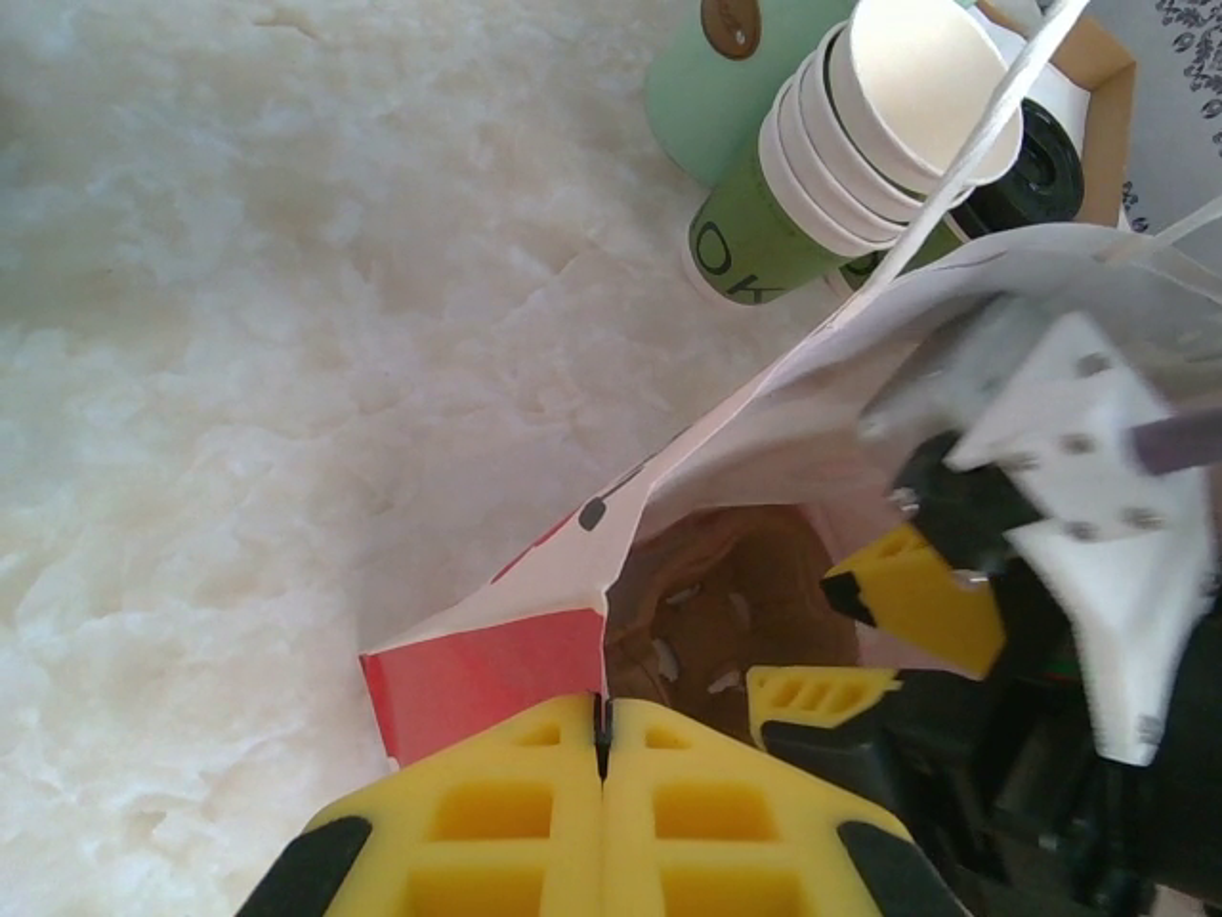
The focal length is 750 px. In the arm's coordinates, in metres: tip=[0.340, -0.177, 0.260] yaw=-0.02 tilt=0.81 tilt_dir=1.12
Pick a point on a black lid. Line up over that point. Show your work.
Black lid: pixel (1041, 190)
Spot straight below the gripper: (363, 688)
Offset right in the image ≈ 0.278 m
Offset up in the image ≈ 0.233 m
Image right, in the arm's axes = (cos(yaw), sin(yaw)) = (cos(-0.02), sin(-0.02)) = (1.000, -0.020)
Image up, in the arm's axes = (-sin(yaw), cos(yaw)) = (0.020, 1.000)
Move = offset right × image right + offset up × image up = 0.278 × (1.000, -0.020) + 0.233 × (0.020, 1.000) = (0.283, 0.227) m
New position = tip + move = (0.340, -0.177) + (0.283, 0.227) = (0.623, 0.050) m
Distance to move = √(0.283² + 0.227²) = 0.363 m
Lined up to begin with (within 0.02 m)? 0.363 ≥ 0.02, so no
